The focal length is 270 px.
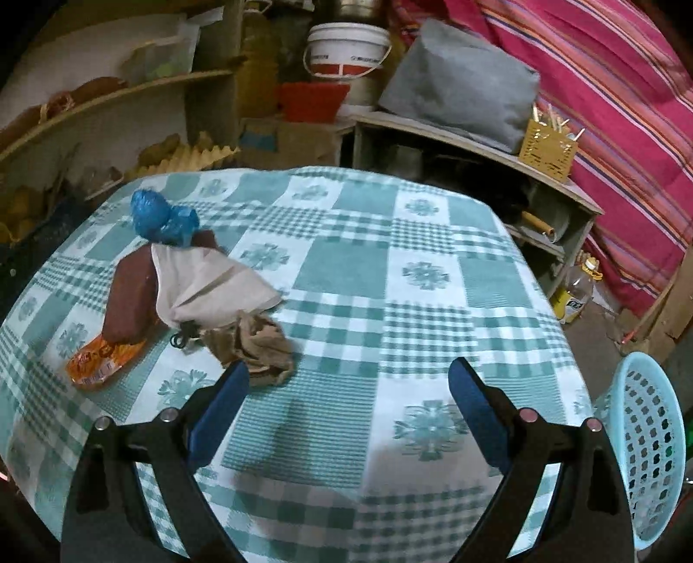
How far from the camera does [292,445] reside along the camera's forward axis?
131 millimetres

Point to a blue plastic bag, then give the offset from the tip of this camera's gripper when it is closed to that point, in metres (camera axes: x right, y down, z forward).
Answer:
[158, 217], offset (-0.156, -0.092, 0.045)

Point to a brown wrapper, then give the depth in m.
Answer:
(130, 299), 0.156 m

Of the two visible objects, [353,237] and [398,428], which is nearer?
[398,428]

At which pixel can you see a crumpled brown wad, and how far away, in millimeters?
(256, 342), 142 millimeters

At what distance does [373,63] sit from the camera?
672 millimetres

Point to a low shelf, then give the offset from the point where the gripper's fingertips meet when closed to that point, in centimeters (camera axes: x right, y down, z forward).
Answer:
(466,143), offset (30.0, -39.4, 43.2)

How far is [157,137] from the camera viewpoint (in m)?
0.613

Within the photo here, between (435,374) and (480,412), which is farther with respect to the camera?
(435,374)

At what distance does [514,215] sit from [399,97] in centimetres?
53.1

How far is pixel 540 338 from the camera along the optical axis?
7.82 inches

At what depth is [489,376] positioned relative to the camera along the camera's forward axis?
0.171m

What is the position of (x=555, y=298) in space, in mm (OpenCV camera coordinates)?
(842, 58, 839)

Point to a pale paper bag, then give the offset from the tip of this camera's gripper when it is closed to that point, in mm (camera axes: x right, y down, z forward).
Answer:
[204,282], offset (-108, -38, 50)

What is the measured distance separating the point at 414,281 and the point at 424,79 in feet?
2.424

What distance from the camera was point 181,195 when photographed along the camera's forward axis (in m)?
0.344

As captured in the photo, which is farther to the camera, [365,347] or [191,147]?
[191,147]

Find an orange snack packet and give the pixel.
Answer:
(102,360)

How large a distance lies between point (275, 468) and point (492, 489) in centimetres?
13.2

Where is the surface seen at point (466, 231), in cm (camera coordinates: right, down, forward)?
(15.9, -7.1, 32.6)

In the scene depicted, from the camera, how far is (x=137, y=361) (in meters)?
0.151

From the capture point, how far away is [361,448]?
133mm

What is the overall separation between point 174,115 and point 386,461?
3.433 feet
